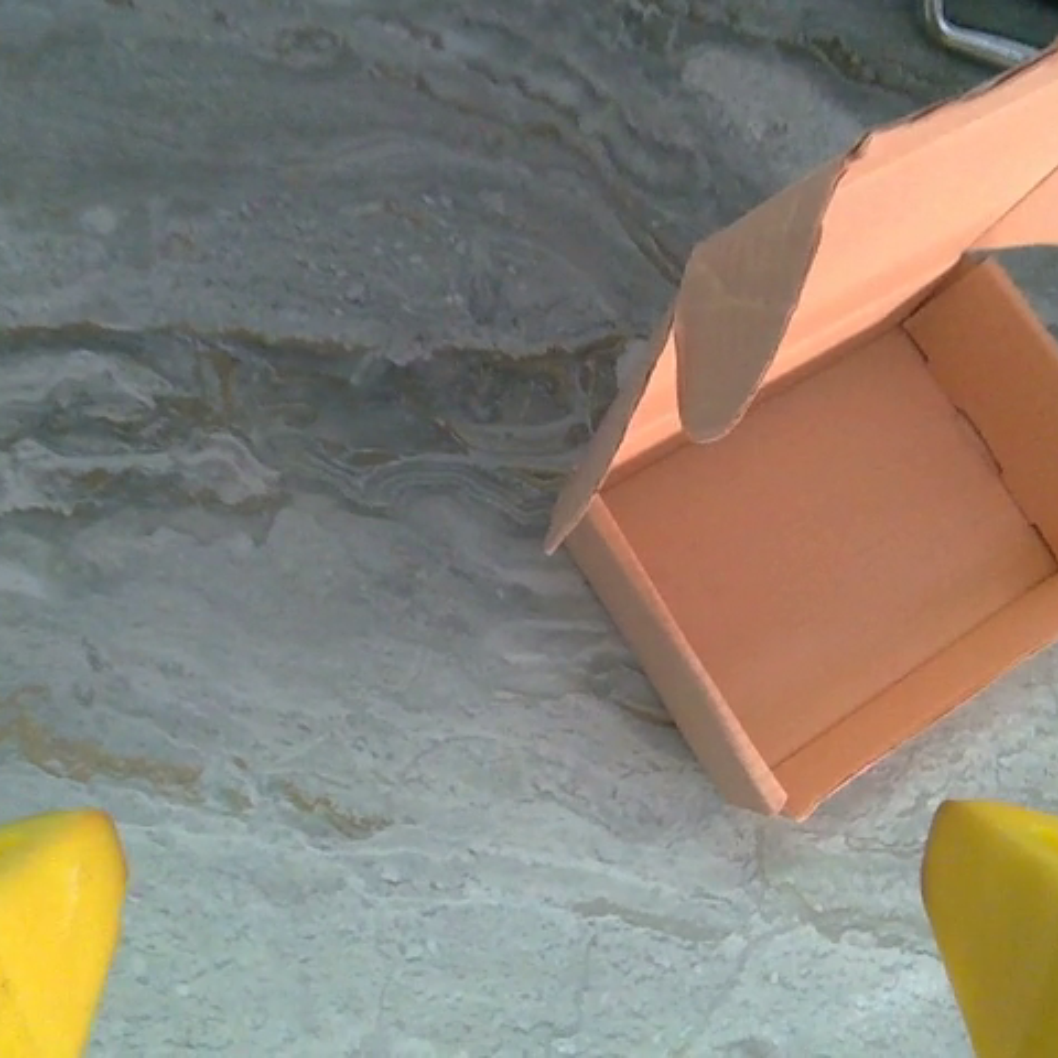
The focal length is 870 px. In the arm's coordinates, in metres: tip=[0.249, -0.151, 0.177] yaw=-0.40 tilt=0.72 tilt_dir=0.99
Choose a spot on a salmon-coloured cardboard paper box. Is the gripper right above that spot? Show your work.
Salmon-coloured cardboard paper box: pixel (856, 494)
Where the gripper would land: (434, 798)
Offset right in the image ≈ 0.136 m
Offset up in the image ≈ 0.094 m
Image right, in the arm's axes = (cos(yaw), sin(yaw)) = (cos(-0.40), sin(-0.40)) = (0.921, -0.389)
Image up, in the arm's axes = (-sin(yaw), cos(yaw)) = (0.389, 0.921)
Move = offset right * image right + offset up * image up = 0.136 * (0.921, -0.389) + 0.094 * (0.389, 0.921) = (0.162, 0.034) m
Target = tip + move = (0.249, -0.151) + (0.162, 0.034) = (0.411, -0.117) m
Length of the move = sqrt(0.162^2 + 0.034^2) = 0.166 m
Lined up (within 0.02 m)? 0.166 >= 0.02, so no
